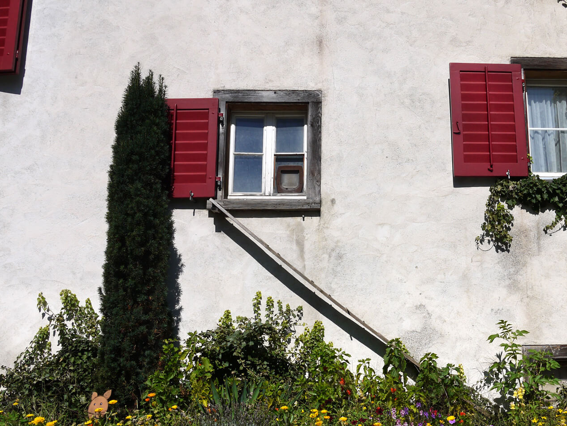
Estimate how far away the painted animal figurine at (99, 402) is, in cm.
446.9
